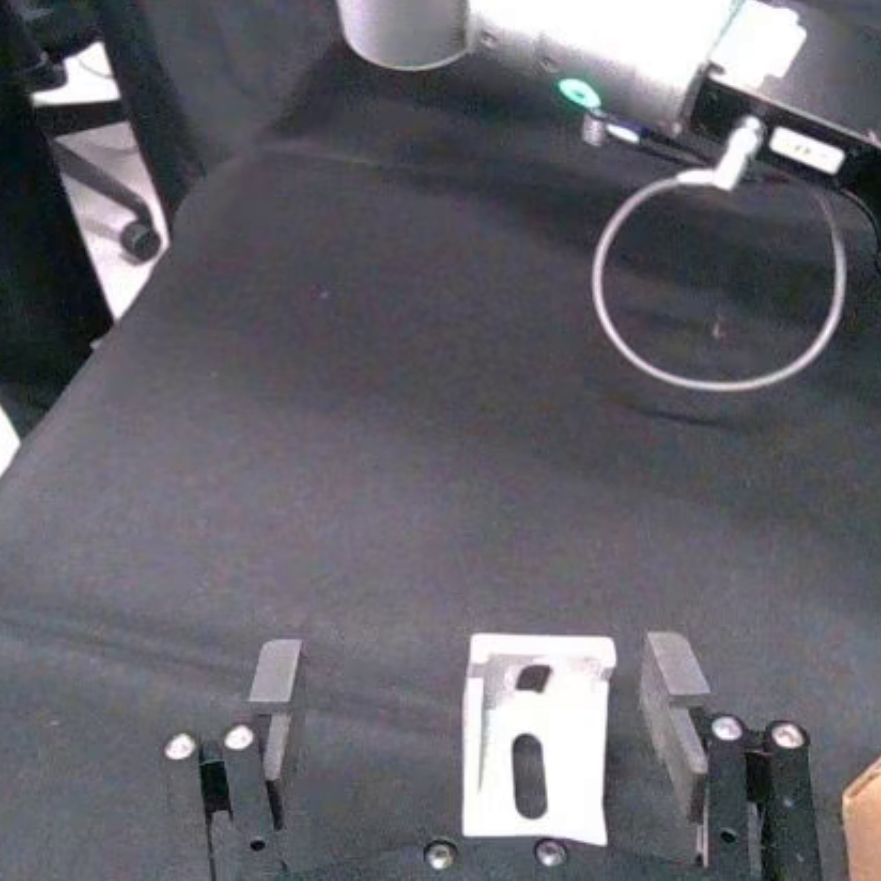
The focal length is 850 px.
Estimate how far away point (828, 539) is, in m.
0.279
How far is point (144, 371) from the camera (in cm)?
32.0
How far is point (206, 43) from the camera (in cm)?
88.2
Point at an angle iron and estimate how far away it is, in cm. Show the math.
Location: (537, 719)
Endpoints: (462, 733), (606, 741)
Apparent size = sqrt((606 - 462)^2 + (741 - 733)^2) = 144 px
True size ≈ 3.7 cm
Depth = focal length * true size / apparent size = 850 * 3.7 / 144 = 21.8 cm
